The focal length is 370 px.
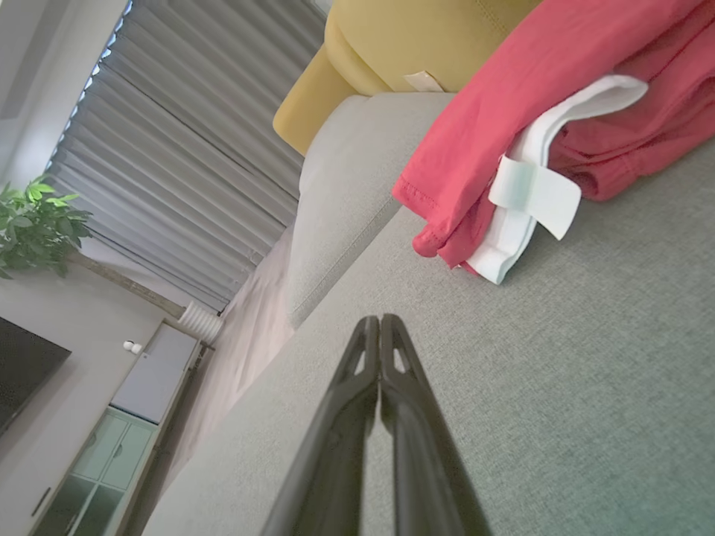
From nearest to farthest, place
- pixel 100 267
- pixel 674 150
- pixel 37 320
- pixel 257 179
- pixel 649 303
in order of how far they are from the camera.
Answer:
1. pixel 649 303
2. pixel 674 150
3. pixel 37 320
4. pixel 100 267
5. pixel 257 179

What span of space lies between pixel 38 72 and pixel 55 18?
1.596ft

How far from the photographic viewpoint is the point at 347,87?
8.746 feet

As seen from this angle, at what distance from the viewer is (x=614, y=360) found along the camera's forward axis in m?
0.140

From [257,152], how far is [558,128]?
3.839m

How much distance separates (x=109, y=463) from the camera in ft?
6.379

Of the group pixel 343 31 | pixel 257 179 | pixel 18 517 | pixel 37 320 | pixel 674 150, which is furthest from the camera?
pixel 257 179

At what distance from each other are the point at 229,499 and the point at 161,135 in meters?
3.925

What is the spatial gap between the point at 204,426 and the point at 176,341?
114.1cm

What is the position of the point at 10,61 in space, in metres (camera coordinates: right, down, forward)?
(-2.590, -1.546, 2.833)

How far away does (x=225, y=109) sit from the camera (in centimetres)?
352.7

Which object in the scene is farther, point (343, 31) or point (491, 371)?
point (343, 31)

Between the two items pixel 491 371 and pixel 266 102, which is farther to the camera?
pixel 266 102

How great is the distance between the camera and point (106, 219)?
3813 millimetres

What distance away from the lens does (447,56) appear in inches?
26.09

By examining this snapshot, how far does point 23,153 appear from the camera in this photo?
11.450ft

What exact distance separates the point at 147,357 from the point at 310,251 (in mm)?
2477

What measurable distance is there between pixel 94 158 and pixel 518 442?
14.517 feet

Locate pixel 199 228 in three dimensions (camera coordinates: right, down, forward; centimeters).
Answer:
(-164.5, -40.8, 394.0)

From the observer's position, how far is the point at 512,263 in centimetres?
20.0

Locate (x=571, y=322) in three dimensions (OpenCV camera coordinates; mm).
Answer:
(99, 25, 163)

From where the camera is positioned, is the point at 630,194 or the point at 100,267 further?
the point at 100,267

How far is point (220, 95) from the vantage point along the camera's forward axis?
3479 millimetres
